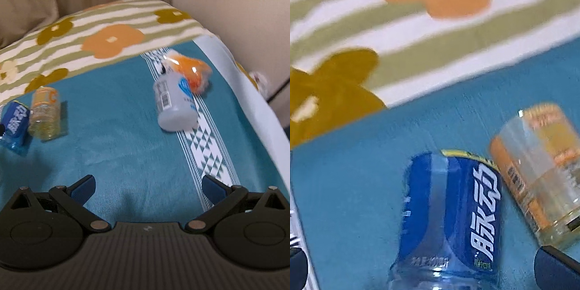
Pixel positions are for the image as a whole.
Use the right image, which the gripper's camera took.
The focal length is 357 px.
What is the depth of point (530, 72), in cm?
29.0
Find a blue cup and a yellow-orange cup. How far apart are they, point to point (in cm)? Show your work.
Blue cup: at (450, 232), depth ≈ 18.1 cm
Yellow-orange cup: at (557, 180), depth ≈ 18.8 cm
Difference across the image ≈ 6.6 cm
Depth difference = 18.8 - 18.1 = 0.7 cm
Total distance = √(difference across the image² + depth difference²) = √(6.6² + 0.7²) = 6.6 cm
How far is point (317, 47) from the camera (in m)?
0.603
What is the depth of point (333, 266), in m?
0.244
